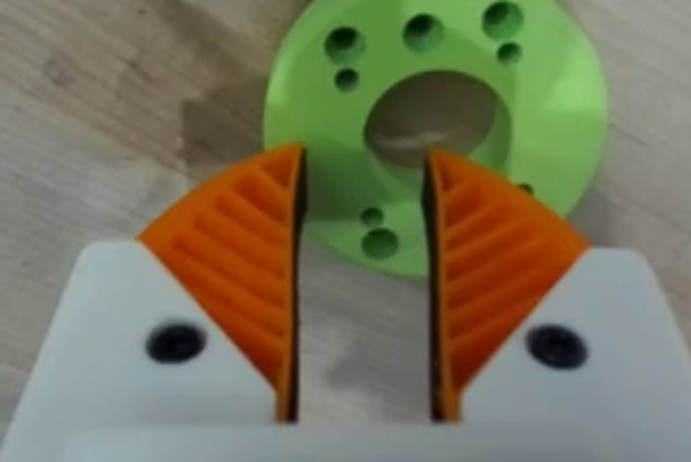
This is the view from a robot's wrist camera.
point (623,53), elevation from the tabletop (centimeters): 0.0
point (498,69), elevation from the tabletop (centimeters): 2.0
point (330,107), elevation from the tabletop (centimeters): 2.6
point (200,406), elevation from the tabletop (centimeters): 11.9
